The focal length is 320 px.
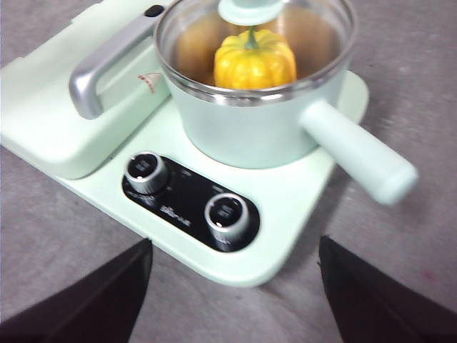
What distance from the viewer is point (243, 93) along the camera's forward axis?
8.51 inches

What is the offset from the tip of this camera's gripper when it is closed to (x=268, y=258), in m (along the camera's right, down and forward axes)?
(0.025, 0.036, 0.118)

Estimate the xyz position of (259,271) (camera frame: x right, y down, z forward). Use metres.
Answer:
(0.019, 0.074, 0.237)

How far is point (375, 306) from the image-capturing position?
0.264 feet

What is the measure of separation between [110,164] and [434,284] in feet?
0.994

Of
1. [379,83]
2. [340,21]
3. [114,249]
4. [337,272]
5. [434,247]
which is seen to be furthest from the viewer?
[379,83]

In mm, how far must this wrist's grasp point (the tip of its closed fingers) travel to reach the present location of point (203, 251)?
131

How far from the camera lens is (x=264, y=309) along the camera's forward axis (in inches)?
10.72

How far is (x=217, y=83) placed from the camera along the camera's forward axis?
12.38 inches

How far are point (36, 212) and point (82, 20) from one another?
23.4cm

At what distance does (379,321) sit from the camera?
7.9 centimetres

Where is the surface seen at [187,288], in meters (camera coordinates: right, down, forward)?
(-0.041, 0.106, 0.287)

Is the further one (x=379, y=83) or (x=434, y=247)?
(x=379, y=83)

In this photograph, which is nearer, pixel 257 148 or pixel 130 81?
pixel 257 148

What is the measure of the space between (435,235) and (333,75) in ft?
0.594

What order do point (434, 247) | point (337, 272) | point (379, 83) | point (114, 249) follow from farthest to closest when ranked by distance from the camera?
point (379, 83) → point (114, 249) → point (434, 247) → point (337, 272)

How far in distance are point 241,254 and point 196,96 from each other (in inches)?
4.81

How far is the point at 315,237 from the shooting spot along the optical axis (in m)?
0.304

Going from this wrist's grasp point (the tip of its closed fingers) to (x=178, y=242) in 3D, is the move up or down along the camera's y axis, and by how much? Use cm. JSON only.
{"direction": "down", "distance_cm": 2.7}

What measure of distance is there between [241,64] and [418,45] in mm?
296

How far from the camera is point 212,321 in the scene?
0.886ft

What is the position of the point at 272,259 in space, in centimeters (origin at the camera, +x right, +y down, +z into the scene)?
(2.9, 6.7, 24.0)

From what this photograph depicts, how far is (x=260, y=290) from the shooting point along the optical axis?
0.921 ft

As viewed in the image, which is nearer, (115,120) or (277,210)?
(277,210)

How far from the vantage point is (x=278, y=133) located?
0.246 meters

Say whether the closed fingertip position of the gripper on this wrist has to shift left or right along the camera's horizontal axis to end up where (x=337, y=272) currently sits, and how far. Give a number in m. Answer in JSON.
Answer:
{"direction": "right", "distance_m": 0.031}

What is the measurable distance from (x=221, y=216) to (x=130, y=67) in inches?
7.17
